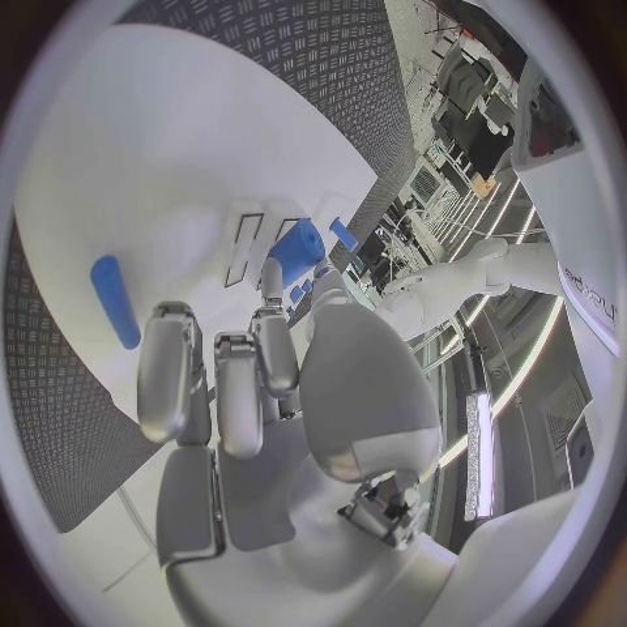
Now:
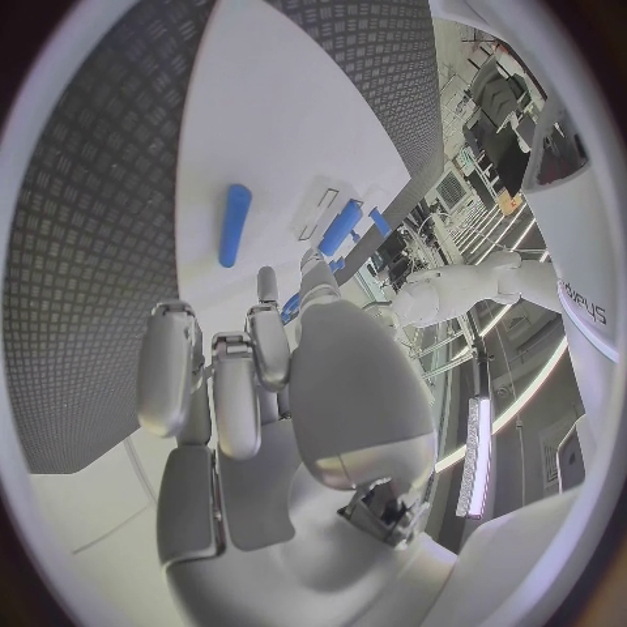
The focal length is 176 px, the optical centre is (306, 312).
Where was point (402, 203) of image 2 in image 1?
[372, 206]
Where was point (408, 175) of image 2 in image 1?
[375, 177]
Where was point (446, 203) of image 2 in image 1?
[421, 197]
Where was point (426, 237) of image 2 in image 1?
[404, 236]
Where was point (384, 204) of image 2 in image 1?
[349, 212]
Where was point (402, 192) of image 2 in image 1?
[370, 196]
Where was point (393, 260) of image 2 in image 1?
[374, 263]
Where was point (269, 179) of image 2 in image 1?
[156, 230]
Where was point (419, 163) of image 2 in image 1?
[386, 159]
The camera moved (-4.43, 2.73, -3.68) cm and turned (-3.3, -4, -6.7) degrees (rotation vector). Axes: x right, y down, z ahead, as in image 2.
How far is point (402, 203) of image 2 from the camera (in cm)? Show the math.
Same point in image 1: (372, 206)
Lens distortion: too large to triangulate
Depth ≈ 38.9 cm
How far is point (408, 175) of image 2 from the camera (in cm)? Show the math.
Same point in image 1: (375, 177)
Lens distortion: too large to triangulate
Depth ≈ 26.6 cm
